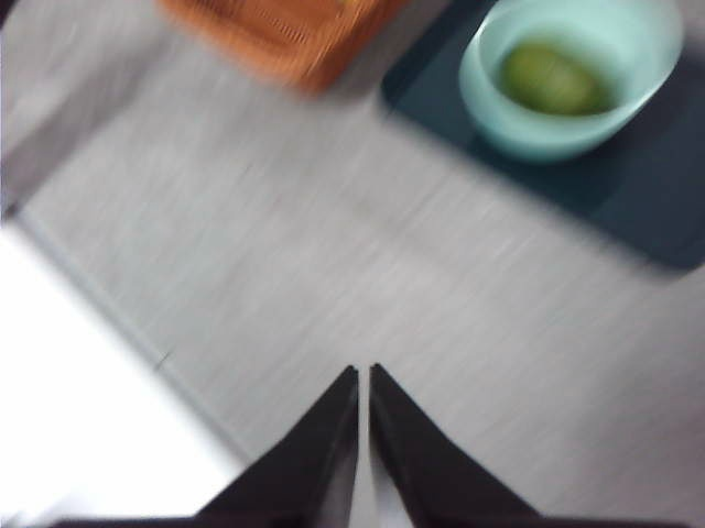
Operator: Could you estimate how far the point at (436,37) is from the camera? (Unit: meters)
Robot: 0.418m from the camera.
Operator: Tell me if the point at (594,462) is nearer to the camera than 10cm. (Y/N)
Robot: N
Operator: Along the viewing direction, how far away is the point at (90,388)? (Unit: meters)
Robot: Somewhere near 0.365m.
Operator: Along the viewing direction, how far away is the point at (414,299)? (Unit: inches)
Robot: I'd estimate 13.3in.
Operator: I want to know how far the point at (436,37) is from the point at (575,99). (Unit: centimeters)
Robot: About 15.3cm, straight-line.
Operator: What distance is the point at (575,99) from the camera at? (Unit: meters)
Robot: Somewhere near 0.314m.
